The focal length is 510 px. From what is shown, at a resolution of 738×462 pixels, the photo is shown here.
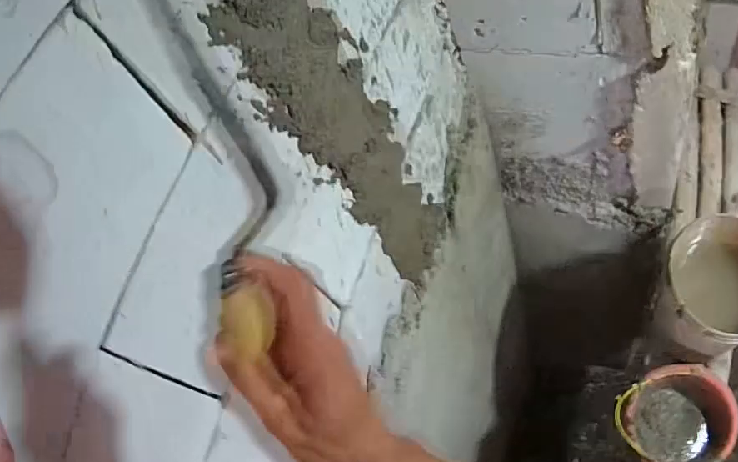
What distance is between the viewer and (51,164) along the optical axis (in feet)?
1.164

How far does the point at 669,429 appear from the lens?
3.544 ft

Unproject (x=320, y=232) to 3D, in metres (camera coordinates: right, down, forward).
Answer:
(-0.069, 0.002, 0.721)

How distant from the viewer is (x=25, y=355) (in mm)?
339

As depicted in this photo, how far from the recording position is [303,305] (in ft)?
0.850

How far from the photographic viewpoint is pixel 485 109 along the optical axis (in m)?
1.237

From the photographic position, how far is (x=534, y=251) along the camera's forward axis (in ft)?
5.701

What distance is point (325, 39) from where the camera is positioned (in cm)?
66.4

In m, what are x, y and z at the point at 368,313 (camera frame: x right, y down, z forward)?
(-0.002, 0.142, 0.880)

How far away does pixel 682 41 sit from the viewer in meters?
0.786

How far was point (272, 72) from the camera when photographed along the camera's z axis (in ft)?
1.894

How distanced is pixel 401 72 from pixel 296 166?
0.343 m

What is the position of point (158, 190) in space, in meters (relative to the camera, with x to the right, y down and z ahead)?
(-0.202, -0.042, 0.463)
